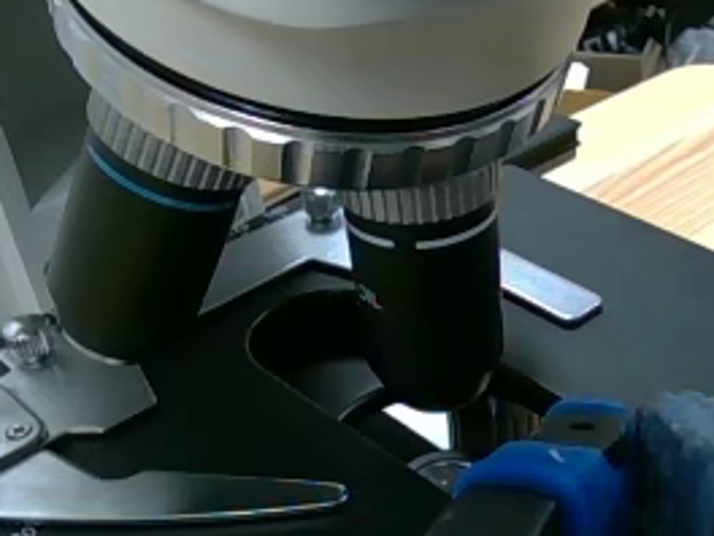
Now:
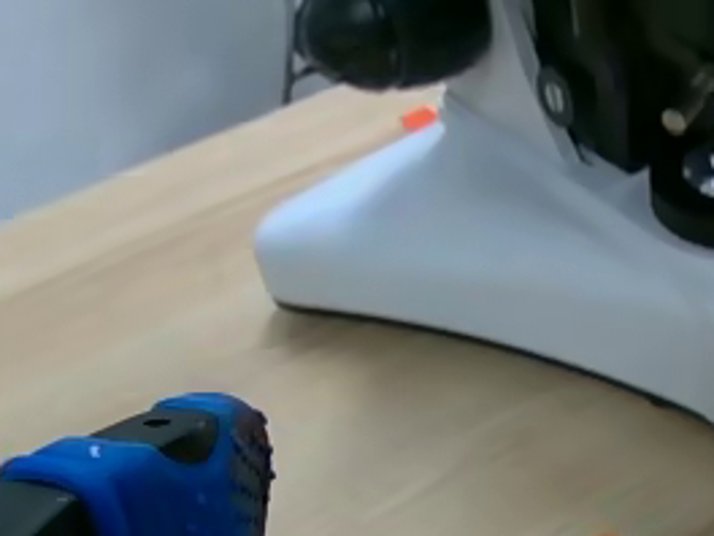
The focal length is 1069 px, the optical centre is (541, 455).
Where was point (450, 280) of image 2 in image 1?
out of view
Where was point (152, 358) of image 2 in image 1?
out of view
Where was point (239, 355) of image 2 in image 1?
out of view
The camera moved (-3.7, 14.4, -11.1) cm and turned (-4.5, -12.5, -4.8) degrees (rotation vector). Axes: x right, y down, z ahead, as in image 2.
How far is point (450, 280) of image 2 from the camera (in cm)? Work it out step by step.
In image 1: out of view, so can't triangulate
Estimated depth ≈ 40.8 cm
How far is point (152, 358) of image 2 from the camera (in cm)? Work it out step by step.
In image 1: out of view, so can't triangulate
Estimated depth ≈ 46.2 cm
